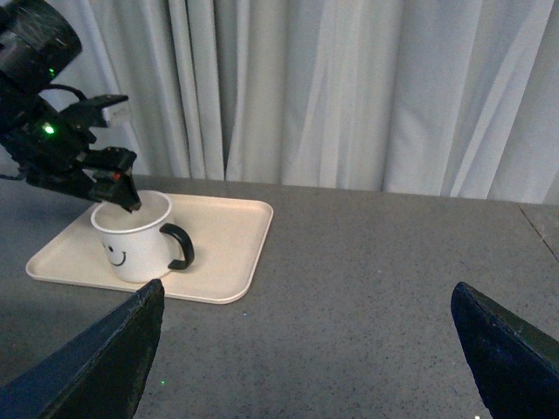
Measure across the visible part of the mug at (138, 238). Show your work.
True span ~ 9.0 cm
Edge pixels: (106, 253), (172, 223)
Apparent span = sqrt((172 - 106)**2 + (253 - 223)**2) = 72 px
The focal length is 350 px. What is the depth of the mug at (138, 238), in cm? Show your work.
Distance from the camera = focal length * true span / apparent span = 350 * 9.0 / 72 = 43.8 cm
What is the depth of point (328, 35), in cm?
48.8
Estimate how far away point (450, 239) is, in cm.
52.3
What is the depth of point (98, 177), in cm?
39.2
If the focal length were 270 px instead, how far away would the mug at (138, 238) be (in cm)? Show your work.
Distance from the camera = focal length * true span / apparent span = 270 * 9.0 / 72 = 33.8 cm
